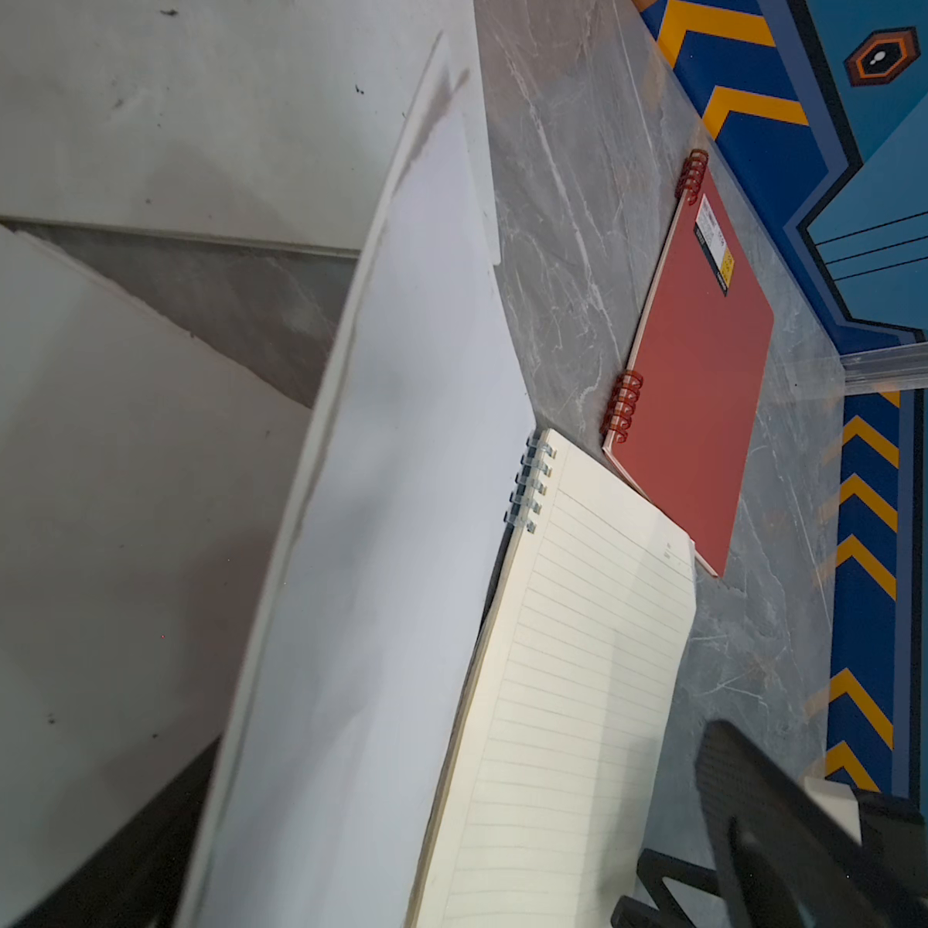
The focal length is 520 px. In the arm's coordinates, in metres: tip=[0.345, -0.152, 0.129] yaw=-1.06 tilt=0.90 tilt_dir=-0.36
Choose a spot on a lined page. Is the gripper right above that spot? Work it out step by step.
Lined page: pixel (544, 803)
Spot straight below the gripper: (256, 633)
Offset right in the picture ~ 0.146 m
Offset up in the picture ~ -0.107 m
Picture right, in the arm's axes = (cos(yaw), sin(yaw)) = (cos(-1.06), sin(-1.06)) = (0.489, -0.872)
Picture up, in the arm's axes = (-sin(yaw), cos(yaw)) = (0.872, 0.489)
Move = offset right * picture right + offset up * picture up = 0.146 * (0.489, -0.872) + (-0.107) * (0.872, 0.489) = (-0.022, -0.180) m
New position = tip + move = (0.345, -0.152) + (-0.022, -0.180) = (0.323, -0.332) m
Length of the move = sqrt((-0.022)**2 + (-0.180)**2) = 0.181 m
Lined up (within 0.02 m)? 0.181 >= 0.02, so no
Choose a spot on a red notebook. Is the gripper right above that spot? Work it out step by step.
Red notebook: pixel (678, 420)
Spot straight below the gripper: (256, 633)
Offset right in the picture ~ 0.293 m
Offset up in the picture ~ 0.091 m
Picture right, in the arm's axes = (cos(yaw), sin(yaw)) = (cos(-1.06), sin(-1.06)) = (0.489, -0.872)
Picture up, in the arm's axes = (-sin(yaw), cos(yaw)) = (0.872, 0.489)
Move = offset right * picture right + offset up * picture up = 0.293 * (0.489, -0.872) + 0.091 * (0.872, 0.489) = (0.223, -0.211) m
New position = tip + move = (0.345, -0.152) + (0.223, -0.211) = (0.568, -0.363) m
Length of the move = sqrt(0.223**2 + (-0.211)**2) = 0.307 m
Lined up (within 0.02 m)? 0.307 >= 0.02, so no
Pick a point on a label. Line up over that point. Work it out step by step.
Label: pixel (709, 233)
Spot straight below the gripper: (256, 633)
Offset right in the picture ~ 0.349 m
Offset up in the picture ~ 0.239 m
Picture right, in the arm's axes = (cos(yaw), sin(yaw)) = (cos(-1.06), sin(-1.06)) = (0.489, -0.872)
Picture up, in the arm's axes = (-sin(yaw), cos(yaw)) = (0.872, 0.489)
Move = offset right * picture right + offset up * picture up = 0.349 * (0.489, -0.872) + 0.239 * (0.872, 0.489) = (0.379, -0.187) m
New position = tip + move = (0.345, -0.152) + (0.379, -0.187) = (0.724, -0.339) m
Length of the move = sqrt(0.379**2 + (-0.187)**2) = 0.423 m
Lined up to begin with (within 0.02 m)? 0.423 >= 0.02, so no
